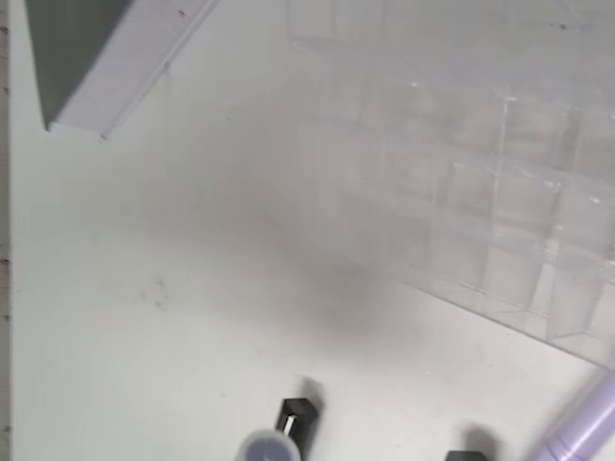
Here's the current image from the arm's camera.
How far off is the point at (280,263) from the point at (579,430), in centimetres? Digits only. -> 18.4
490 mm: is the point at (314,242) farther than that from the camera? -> Nope
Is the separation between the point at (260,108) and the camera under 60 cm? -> Yep
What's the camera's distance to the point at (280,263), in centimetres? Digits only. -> 31.2
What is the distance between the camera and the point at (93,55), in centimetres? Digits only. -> 40.0
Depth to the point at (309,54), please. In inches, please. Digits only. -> 12.0
